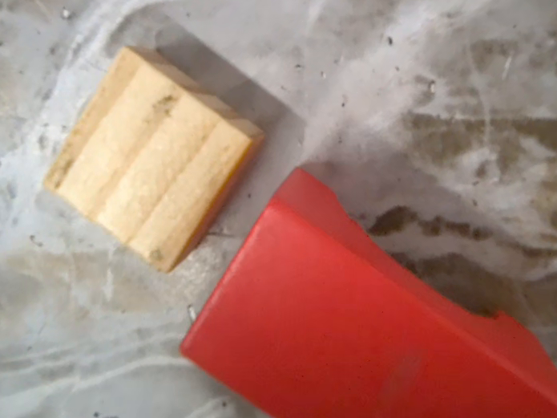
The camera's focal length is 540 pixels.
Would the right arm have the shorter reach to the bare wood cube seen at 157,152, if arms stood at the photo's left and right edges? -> no
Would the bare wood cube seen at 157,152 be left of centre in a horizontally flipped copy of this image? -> no
